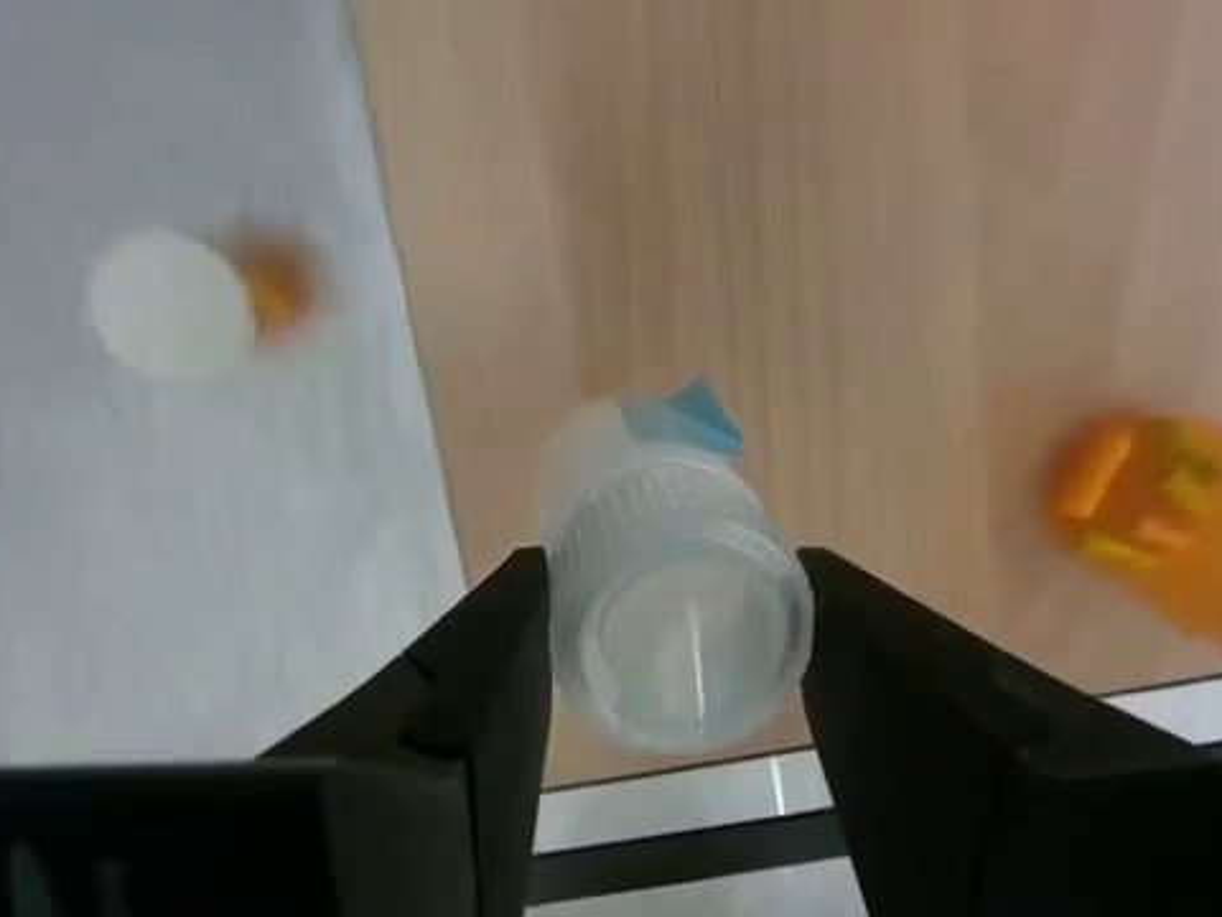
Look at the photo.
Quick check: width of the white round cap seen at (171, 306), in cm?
4.7 centimetres
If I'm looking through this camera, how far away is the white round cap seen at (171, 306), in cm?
24.2 centimetres
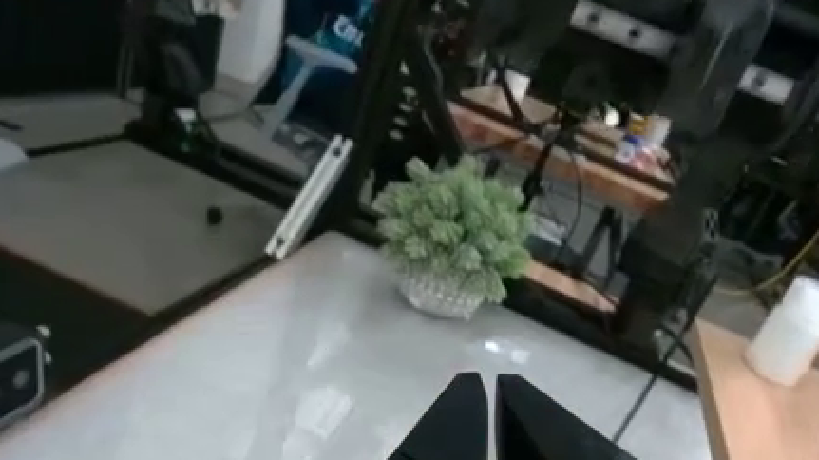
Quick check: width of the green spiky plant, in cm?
14.1 centimetres
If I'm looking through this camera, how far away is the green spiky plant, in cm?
53.9 centimetres
